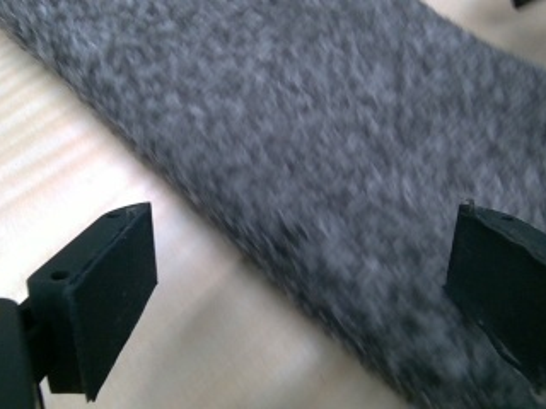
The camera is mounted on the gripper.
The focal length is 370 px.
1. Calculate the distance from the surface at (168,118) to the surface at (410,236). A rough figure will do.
About 4 inches.
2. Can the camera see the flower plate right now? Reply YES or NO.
NO.
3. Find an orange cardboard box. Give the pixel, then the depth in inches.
I don't see the orange cardboard box anywhere in the frame.
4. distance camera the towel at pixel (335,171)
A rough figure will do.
About 5 inches.
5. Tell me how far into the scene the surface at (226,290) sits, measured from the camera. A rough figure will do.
About 5 inches.
